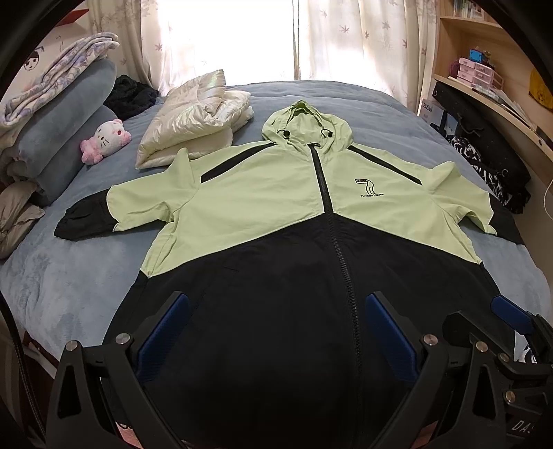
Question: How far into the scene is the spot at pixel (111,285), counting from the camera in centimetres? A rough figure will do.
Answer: 25 cm

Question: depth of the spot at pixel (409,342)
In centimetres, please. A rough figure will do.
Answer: 6 cm

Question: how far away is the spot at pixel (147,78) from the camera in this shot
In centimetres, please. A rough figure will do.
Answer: 95 cm

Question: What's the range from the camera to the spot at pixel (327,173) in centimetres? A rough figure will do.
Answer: 40 cm

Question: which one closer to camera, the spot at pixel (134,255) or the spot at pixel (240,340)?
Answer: the spot at pixel (240,340)

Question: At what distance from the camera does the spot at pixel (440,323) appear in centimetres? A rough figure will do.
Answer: 18 cm

